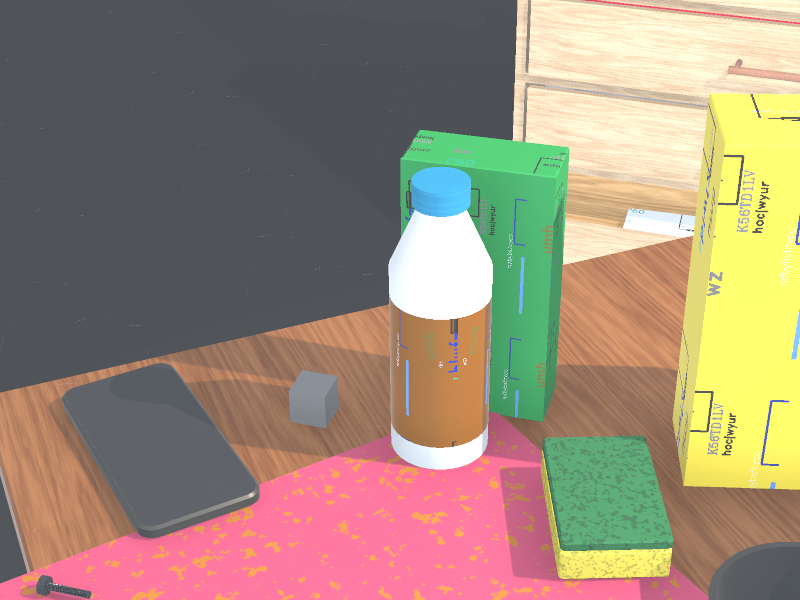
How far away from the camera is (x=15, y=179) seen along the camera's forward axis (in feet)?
8.598

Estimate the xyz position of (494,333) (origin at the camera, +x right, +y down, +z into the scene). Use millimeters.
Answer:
(53, 19, 803)

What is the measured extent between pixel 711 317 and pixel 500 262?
0.121m

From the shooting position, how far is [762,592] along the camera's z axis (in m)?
0.592

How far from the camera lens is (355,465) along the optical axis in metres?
0.791

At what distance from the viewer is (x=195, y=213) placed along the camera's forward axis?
2.504 m

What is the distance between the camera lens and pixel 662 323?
0.913 m

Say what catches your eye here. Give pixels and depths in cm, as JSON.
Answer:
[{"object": "block", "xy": [313, 399], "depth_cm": 81.4}, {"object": "bottle", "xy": [440, 327], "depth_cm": 73.8}]

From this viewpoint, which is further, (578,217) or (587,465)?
(578,217)

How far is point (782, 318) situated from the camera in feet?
2.346

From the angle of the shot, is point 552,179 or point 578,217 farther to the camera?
point 578,217

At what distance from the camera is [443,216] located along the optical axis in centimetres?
71.8

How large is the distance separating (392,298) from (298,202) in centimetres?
180.2

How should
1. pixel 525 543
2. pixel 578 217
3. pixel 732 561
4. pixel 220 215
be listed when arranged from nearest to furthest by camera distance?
pixel 732 561 → pixel 525 543 → pixel 578 217 → pixel 220 215

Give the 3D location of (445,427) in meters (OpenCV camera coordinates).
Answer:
(0.024, 0.069, 0.772)

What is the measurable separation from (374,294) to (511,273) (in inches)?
58.81

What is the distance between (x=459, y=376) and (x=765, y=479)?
17.4 cm

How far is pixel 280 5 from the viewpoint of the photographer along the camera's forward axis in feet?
11.061
